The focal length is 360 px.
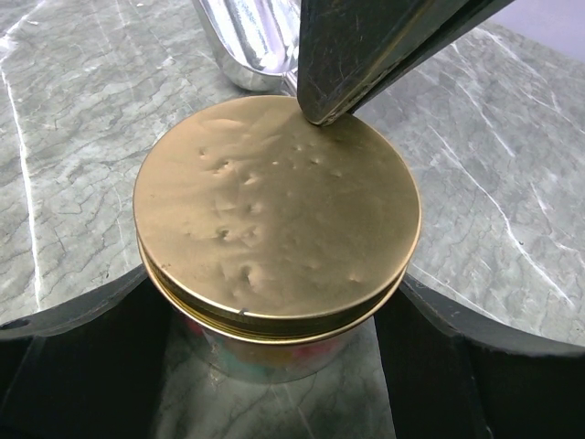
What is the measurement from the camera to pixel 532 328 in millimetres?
162

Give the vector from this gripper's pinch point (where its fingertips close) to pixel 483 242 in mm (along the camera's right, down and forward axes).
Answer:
(108, -7, 38)

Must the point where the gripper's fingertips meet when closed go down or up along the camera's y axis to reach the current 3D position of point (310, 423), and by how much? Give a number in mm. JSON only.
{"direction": "down", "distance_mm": 55}

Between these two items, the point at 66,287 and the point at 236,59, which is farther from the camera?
the point at 236,59

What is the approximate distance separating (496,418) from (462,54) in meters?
0.324

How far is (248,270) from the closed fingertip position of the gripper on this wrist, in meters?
0.065

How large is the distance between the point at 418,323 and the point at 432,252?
92mm

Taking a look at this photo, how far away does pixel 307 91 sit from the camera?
0.112m

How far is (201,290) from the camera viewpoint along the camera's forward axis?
8.1 centimetres

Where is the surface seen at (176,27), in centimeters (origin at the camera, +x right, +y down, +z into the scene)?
(-8.8, -14.9, 27.2)

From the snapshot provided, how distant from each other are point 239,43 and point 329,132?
0.147m

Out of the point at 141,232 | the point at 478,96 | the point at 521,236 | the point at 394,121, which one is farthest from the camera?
the point at 478,96

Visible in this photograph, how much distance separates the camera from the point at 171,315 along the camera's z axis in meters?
0.144

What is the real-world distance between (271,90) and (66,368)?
19.7cm

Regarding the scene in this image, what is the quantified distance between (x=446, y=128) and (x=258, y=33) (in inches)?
5.52

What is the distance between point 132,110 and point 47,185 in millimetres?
67

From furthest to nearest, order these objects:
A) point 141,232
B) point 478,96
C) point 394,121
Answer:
1. point 478,96
2. point 394,121
3. point 141,232

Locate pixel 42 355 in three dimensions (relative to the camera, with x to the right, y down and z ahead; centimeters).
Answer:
(-4.6, 2.4, 6.5)

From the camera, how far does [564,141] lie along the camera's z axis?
252 millimetres

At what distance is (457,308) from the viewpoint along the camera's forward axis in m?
0.092

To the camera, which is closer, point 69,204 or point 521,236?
point 69,204

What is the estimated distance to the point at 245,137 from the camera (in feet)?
0.367

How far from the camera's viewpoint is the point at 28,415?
6.5cm

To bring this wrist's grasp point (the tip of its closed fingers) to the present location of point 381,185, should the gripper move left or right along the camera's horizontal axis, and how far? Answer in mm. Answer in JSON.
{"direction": "right", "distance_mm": 32}

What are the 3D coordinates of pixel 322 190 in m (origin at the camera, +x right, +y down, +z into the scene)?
(0.009, -0.009, 0.102)

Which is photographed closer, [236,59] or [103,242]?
[103,242]

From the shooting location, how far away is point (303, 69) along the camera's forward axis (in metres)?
0.111
